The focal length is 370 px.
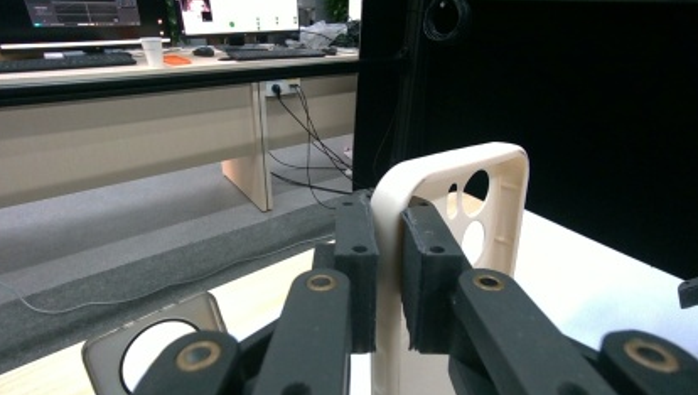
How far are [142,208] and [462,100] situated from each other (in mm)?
1665

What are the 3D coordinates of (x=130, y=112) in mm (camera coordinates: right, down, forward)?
(-825, -322, 1383)

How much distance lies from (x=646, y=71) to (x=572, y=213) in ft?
1.426

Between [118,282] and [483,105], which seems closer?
[483,105]

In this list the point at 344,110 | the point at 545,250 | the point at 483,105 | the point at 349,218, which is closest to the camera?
the point at 349,218

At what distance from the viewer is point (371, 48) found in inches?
55.76

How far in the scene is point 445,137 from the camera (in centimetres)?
147.3

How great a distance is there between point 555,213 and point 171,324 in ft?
4.043

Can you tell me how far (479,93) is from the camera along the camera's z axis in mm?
1297

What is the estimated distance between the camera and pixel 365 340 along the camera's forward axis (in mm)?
84

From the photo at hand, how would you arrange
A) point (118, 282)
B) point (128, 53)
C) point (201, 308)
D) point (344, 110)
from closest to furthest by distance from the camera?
point (201, 308) < point (118, 282) < point (128, 53) < point (344, 110)

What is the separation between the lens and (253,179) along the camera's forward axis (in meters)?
1.907

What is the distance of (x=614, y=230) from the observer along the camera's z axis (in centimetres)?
105.3

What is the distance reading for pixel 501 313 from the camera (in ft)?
0.205

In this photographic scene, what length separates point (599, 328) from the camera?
16.78 inches

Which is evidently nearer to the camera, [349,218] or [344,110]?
[349,218]

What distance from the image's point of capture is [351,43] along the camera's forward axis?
197.1 centimetres

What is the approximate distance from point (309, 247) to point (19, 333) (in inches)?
41.20

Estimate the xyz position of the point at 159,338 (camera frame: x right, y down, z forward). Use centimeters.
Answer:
(-12.1, 9.0, 23.2)

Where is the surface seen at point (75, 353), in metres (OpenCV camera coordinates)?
(-0.308, 0.175, 0.409)

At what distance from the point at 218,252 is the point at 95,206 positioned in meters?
0.831

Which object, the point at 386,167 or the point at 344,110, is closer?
the point at 386,167

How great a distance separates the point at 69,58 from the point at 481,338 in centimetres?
186.1
